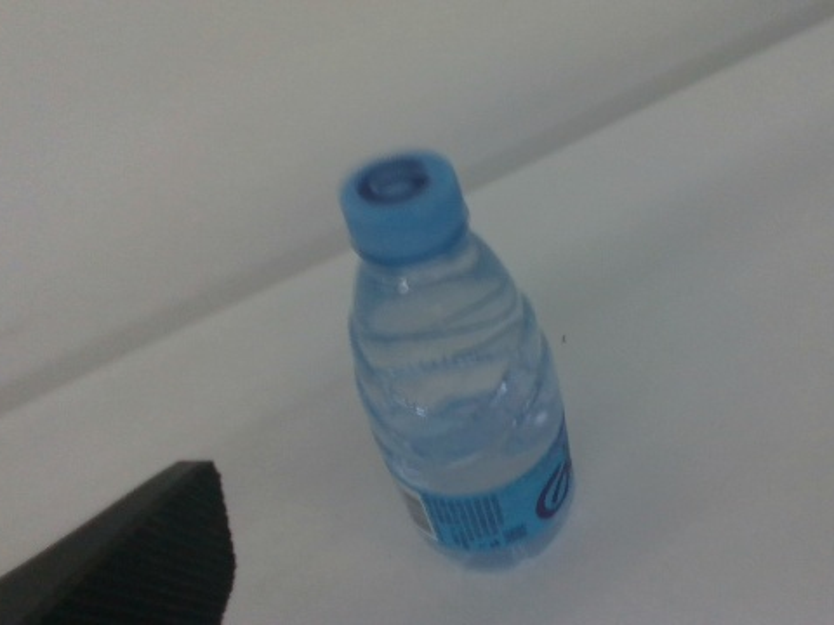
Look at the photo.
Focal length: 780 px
The gripper's remaining advance to be level with the bottle is 9.5 centimetres.
Depth aside, aligning with the blue cap needs a move of 2.8 centimetres left and 2.6 centimetres up.
The gripper's remaining advance to be level with the blue cap is 8.3 centimetres.
Seen from the wrist camera, the bottle is offset from the fingertips by 1.7 centimetres left.
